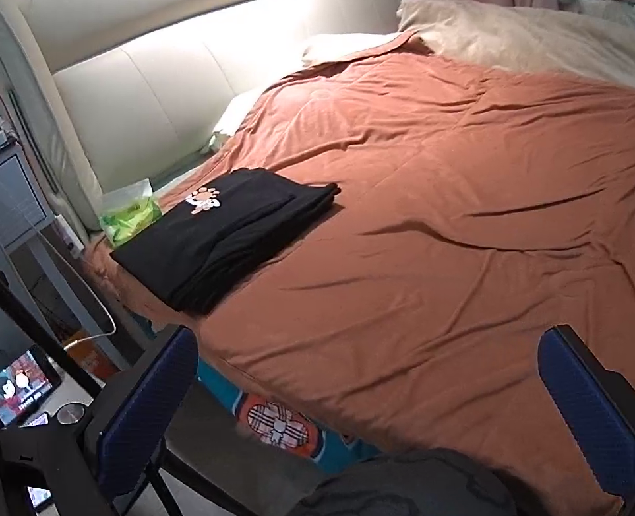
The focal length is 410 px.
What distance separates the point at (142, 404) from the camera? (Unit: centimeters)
8.7 centimeters.
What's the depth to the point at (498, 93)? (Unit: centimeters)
92.5 centimeters.
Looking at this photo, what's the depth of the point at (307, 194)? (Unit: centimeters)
66.2 centimeters.
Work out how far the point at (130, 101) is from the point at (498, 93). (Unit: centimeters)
101.1 centimeters.
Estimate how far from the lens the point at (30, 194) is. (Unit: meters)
0.727 meters.
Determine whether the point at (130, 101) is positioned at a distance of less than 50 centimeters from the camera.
Nope.
